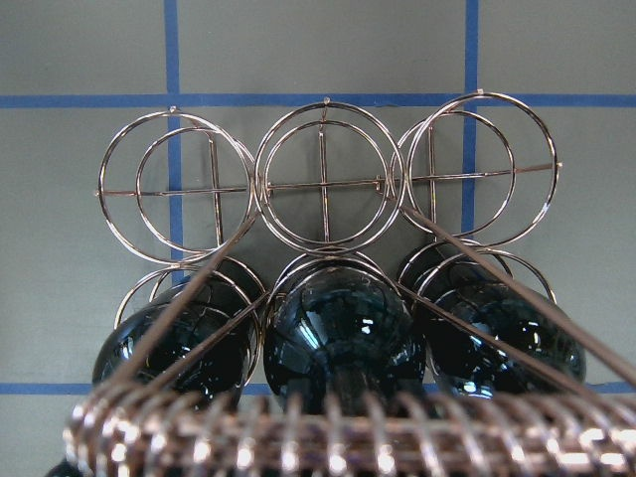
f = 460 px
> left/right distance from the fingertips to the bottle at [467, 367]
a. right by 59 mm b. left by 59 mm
a.
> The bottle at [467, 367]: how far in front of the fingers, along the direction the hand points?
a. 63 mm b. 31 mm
a.
